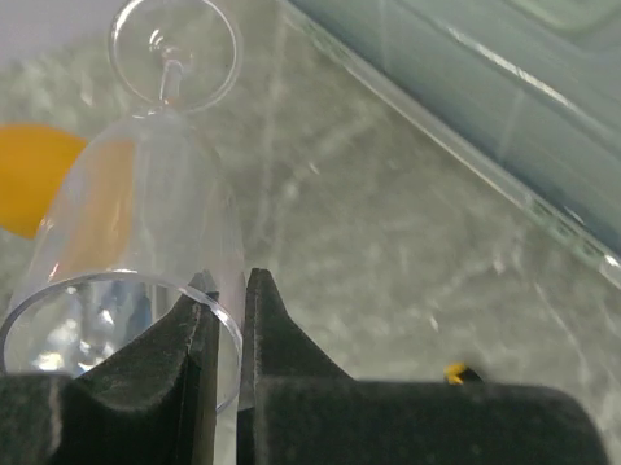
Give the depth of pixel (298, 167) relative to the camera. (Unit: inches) 22.6
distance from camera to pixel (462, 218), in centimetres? 52.6
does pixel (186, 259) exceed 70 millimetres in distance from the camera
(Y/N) Y
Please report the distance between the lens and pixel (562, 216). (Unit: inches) 15.7
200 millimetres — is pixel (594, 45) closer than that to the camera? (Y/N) N
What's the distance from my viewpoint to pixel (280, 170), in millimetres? 578
